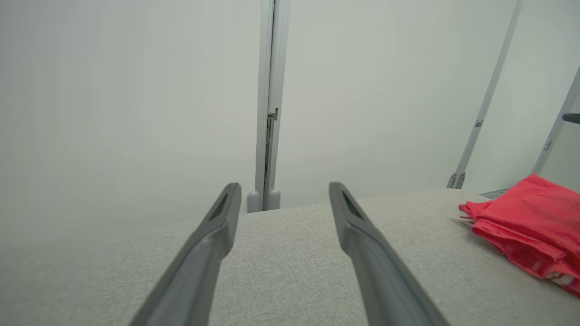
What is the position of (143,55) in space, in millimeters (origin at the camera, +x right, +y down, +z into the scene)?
(-323, -259, 476)

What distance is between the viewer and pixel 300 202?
2.566 feet

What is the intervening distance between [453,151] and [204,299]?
123.1 cm

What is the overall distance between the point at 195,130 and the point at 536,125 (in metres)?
1.769

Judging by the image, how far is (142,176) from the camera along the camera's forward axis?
0.564 meters

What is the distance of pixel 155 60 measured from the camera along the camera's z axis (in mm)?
488

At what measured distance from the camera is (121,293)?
8.31 inches

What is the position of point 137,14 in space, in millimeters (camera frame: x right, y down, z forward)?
(-320, -335, 447)

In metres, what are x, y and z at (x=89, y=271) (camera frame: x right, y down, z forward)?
(-0.221, 0.110, 0.234)

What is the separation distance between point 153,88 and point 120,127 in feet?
0.397

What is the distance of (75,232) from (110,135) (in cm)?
28.3

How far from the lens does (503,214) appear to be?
0.337m

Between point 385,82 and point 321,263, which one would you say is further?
point 385,82

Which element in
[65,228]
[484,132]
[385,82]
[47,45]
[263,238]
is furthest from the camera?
[484,132]

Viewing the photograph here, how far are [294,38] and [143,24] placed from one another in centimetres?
35.2

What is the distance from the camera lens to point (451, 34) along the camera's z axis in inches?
30.13

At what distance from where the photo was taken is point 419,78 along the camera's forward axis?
0.785m

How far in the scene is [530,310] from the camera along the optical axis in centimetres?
22.3

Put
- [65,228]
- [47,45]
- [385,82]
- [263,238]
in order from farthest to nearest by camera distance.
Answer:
[385,82] → [65,228] → [47,45] → [263,238]

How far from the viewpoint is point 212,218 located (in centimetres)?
8.5

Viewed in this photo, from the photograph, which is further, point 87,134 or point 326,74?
point 326,74

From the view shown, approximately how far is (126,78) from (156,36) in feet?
0.374

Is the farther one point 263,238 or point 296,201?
point 296,201
